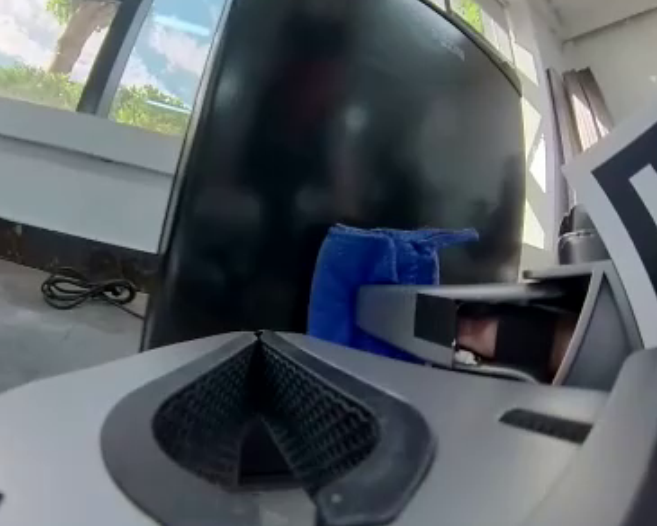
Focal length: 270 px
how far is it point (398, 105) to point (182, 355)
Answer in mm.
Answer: 227 mm.
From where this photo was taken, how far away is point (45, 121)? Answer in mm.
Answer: 348 mm.
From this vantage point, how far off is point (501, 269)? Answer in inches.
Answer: 13.1 in.
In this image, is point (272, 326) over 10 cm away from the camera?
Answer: Yes.
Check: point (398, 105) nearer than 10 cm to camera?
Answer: No.
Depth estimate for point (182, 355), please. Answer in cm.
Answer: 8.6 cm.
